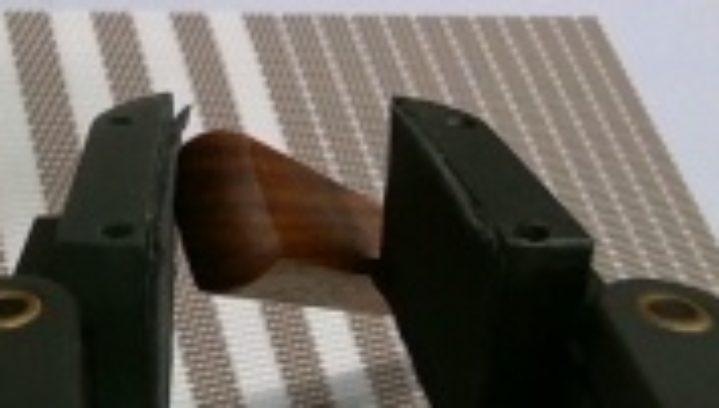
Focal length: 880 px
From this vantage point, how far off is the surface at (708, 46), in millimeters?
roughly 368 mm
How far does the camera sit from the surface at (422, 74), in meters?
roughly 0.273 m
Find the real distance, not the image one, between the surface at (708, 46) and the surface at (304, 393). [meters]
roughly 0.244 m
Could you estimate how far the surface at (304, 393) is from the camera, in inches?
roughly 8.1 in
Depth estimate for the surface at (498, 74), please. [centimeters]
roughly 29.2 cm
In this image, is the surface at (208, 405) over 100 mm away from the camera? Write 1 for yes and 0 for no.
1
